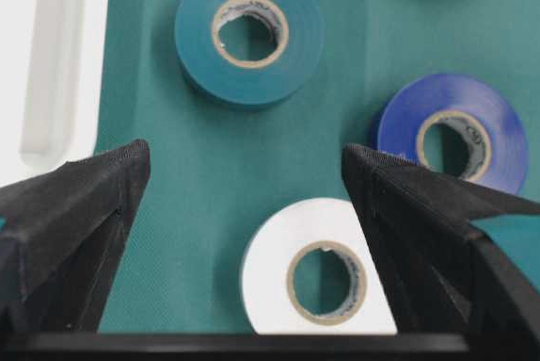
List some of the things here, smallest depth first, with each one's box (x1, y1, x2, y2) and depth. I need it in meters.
- white tape roll: [241, 198, 396, 334]; 0.267 m
- blue tape roll: [373, 74, 529, 193]; 0.287 m

